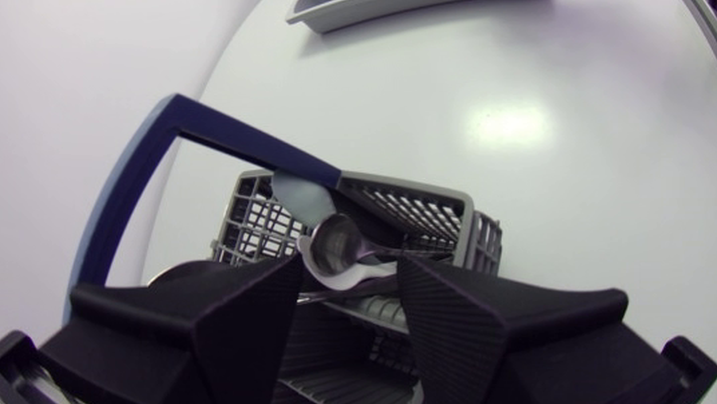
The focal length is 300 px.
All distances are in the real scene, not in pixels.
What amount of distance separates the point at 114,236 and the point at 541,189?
251 mm

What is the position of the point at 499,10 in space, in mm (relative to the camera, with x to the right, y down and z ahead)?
(163, -213, 265)

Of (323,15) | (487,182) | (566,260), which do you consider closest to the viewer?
(566,260)

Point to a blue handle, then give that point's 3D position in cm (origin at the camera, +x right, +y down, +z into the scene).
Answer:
(134, 189), at (-6.4, -0.2, 7.0)

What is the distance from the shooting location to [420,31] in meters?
0.312

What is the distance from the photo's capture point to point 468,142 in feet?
0.803

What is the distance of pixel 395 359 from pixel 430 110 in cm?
22.0

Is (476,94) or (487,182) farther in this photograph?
(476,94)

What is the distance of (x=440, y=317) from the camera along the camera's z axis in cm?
6.9

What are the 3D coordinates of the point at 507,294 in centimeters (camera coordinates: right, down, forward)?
(3.0, 1.9, 5.5)

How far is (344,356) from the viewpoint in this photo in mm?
190

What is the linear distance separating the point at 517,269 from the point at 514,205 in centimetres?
4.9

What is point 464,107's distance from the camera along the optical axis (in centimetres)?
25.6

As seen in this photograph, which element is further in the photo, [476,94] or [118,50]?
[118,50]

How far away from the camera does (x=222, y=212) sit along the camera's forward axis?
1.284 ft

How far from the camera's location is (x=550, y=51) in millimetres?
222

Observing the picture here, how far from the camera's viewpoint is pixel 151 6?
451mm

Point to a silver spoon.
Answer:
(332, 242)
